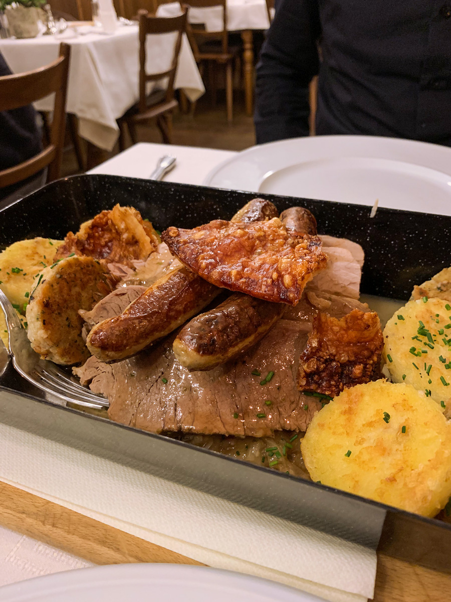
Prompt: what's the real distance the bread dumpling slice located at (64,307) to the grilled sausage located at (160,305)
Response: 67mm or so.

Prompt: what is distance between the surface at (417,182) and the surface at (295,465)
Response: Best guess: 239mm.

Prompt: Work out whether the surface at (295,465) or the surface at (417,182) is the more distant one.
Response: Farther: the surface at (417,182)

